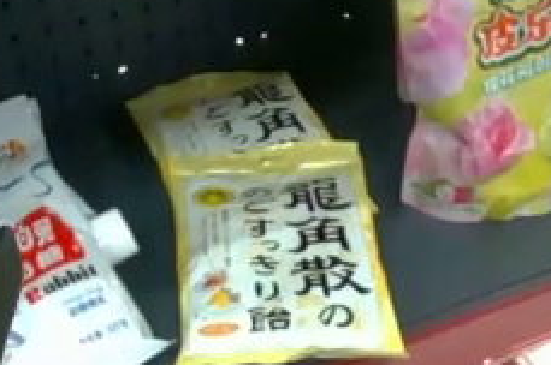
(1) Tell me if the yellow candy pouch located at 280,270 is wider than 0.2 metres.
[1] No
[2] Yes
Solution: 1
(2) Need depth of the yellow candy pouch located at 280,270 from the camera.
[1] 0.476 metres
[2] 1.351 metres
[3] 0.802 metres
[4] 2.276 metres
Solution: 1
